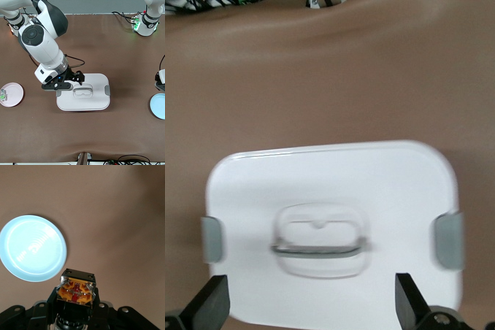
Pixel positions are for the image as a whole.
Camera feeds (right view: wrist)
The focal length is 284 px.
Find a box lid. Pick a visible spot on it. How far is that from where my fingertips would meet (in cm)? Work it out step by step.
Where the fingertips would meet: pixel (312, 279), depth ≈ 16.4 cm
Box lid: pixel (329, 182), depth ≈ 35.3 cm
Forward = object depth − fingertip depth = 35.3 − 16.4 = 18.9 cm
Right of the fingertips ≈ 0.9 cm
Down from the fingertips ≈ -5.2 cm
Straight-line distance = √(forward² + right² + down²) = √(18.9² + 0.9² + (-5.2)²) = 19.6 cm
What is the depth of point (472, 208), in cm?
45.9
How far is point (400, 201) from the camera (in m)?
0.33
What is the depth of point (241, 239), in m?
0.38
